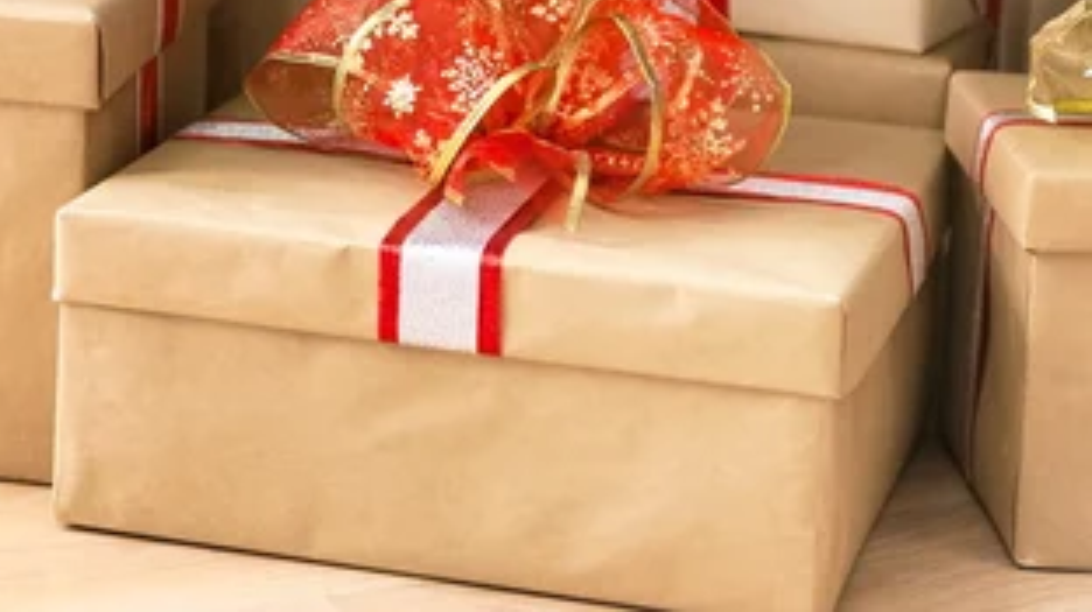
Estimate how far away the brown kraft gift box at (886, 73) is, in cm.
231.6
